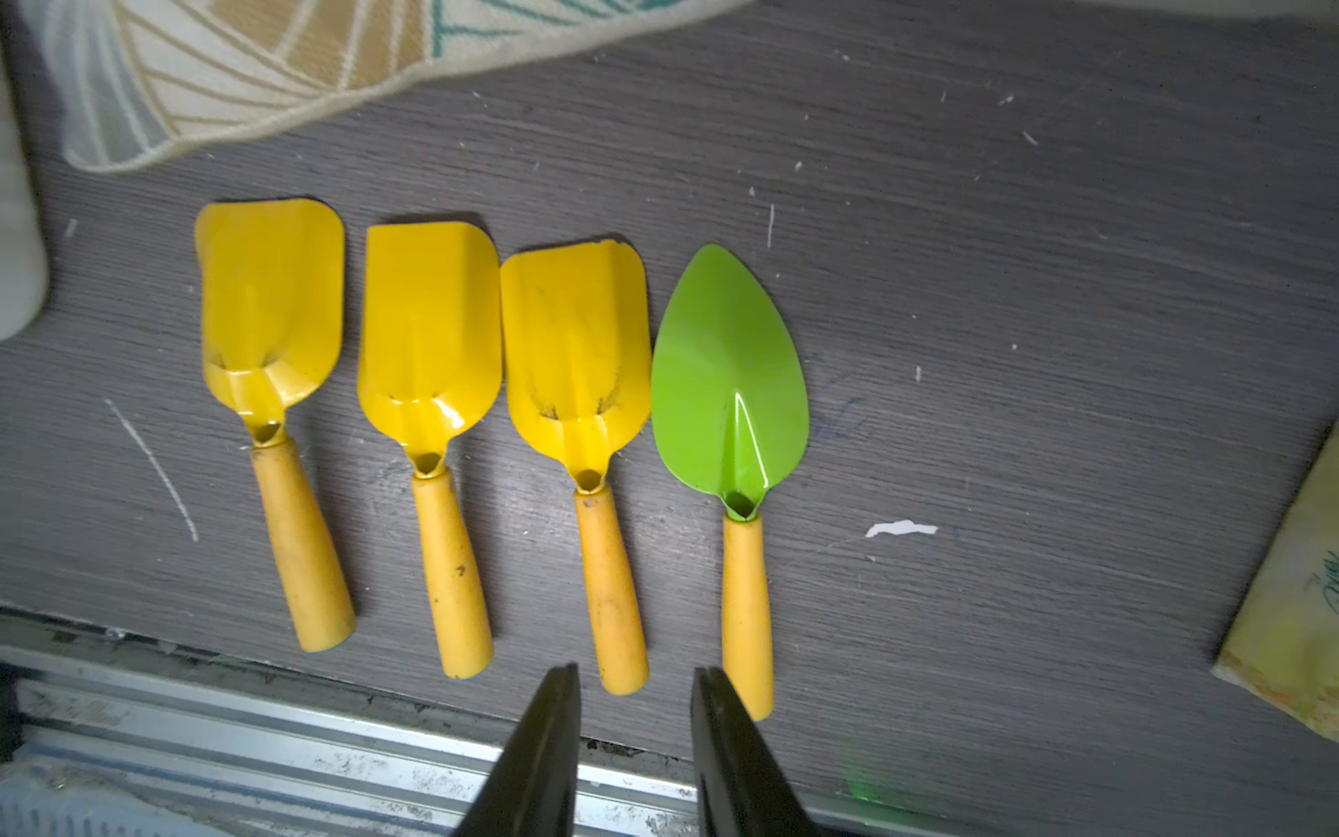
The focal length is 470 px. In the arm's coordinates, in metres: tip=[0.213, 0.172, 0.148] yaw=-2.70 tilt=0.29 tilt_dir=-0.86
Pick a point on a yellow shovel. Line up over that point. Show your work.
Yellow shovel: at (574, 291)
Spot straight below the gripper: (676, 478)
Error right in the image ≈ -0.044 m
Error up in the image ≈ 0.082 m
Image right, in the arm's axes = (cos(yaw), sin(yaw)) = (cos(-2.70), sin(-2.70)) = (-0.904, -0.427)
Image up, in the arm's axes = (-sin(yaw), cos(yaw)) = (0.427, -0.904)
Move = error right * image right + error up * image up = -0.044 * (-0.904, -0.427) + 0.082 * (0.427, -0.904) = (0.075, -0.055) m
Goal = tip + move = (0.213, 0.172) + (0.075, -0.055) = (0.288, 0.117) m
Distance to move = sqrt(0.075^2 + (-0.055)^2) = 0.093 m
Lined up before moving (within 0.02 m)? 0.093 >= 0.02, so no
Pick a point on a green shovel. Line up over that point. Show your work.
Green shovel: at (727, 379)
Spot straight below the gripper: (676, 478)
Error right in the image ≈ 0.022 m
Error up in the image ≈ 0.047 m
Image right, in the arm's axes = (cos(yaw), sin(yaw)) = (cos(-2.70), sin(-2.70)) = (-0.904, -0.427)
Image up, in the arm's axes = (-sin(yaw), cos(yaw)) = (0.427, -0.904)
Move = error right * image right + error up * image up = 0.022 * (-0.904, -0.427) + 0.047 * (0.427, -0.904) = (0.000, -0.052) m
Goal = tip + move = (0.213, 0.172) + (0.000, -0.052) = (0.213, 0.120) m
Distance to move = sqrt(0.000^2 + (-0.052)^2) = 0.052 m
Lined up before moving (within 0.02 m)? 0.052 >= 0.02, so no
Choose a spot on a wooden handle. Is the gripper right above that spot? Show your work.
Wooden handle: at (300, 536)
Spot straight below the gripper: (676, 478)
Error right in the image ≈ -0.173 m
Error up in the image ≈ -0.022 m
Image right, in the arm's axes = (cos(yaw), sin(yaw)) = (cos(-2.70), sin(-2.70)) = (-0.904, -0.427)
Image up, in the arm's axes = (-sin(yaw), cos(yaw)) = (0.427, -0.904)
Move = error right * image right + error up * image up = -0.173 * (-0.904, -0.427) + (-0.022) * (0.427, -0.904) = (0.147, 0.094) m
Goal = tip + move = (0.213, 0.172) + (0.147, 0.094) = (0.360, 0.266) m
Distance to move = sqrt(0.147^2 + 0.094^2) = 0.174 m
Lined up (within 0.02 m)? 0.174 >= 0.02, so no
